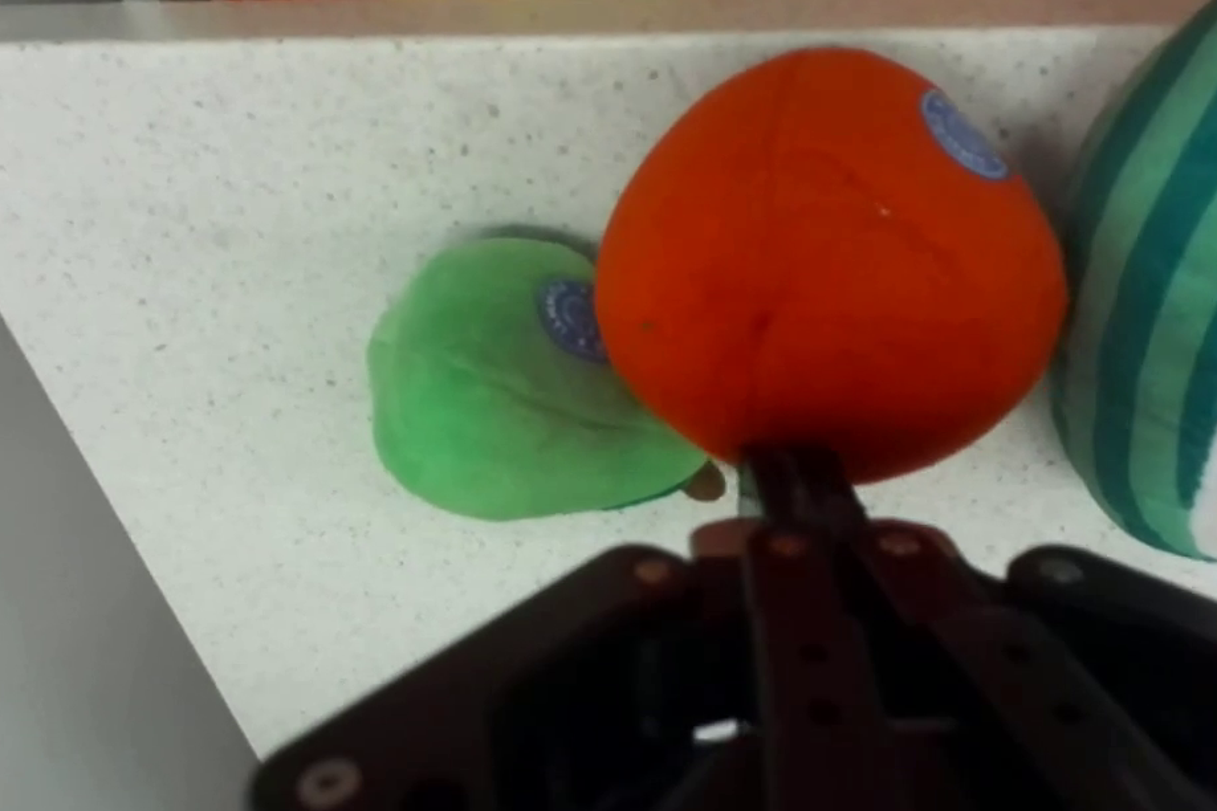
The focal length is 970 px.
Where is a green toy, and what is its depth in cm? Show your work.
Pixel: (507, 402)
Opposite edges: (427, 261), (575, 512)
Size in the image = √((575 - 427)² + (512 - 261)²) = 291 px
Real size ≈ 6.5 cm
Distance from the camera = focal length × real size / size in the image = 970 × 6.5 / 291 = 21.7 cm
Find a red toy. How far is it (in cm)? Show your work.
Pixel: (837, 257)
Opposite edges: (671, 425), (981, 138)
Size in the image = √((981 - 671)² + (425 - 138)²) = 422 px
Real size ≈ 7.0 cm
Distance from the camera = focal length × real size / size in the image = 970 × 7.0 / 422 = 16.1 cm
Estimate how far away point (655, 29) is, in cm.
20.1
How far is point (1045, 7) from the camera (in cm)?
19.0
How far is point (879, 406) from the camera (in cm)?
15.4
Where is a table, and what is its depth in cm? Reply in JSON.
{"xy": [212, 179], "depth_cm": 24.8}
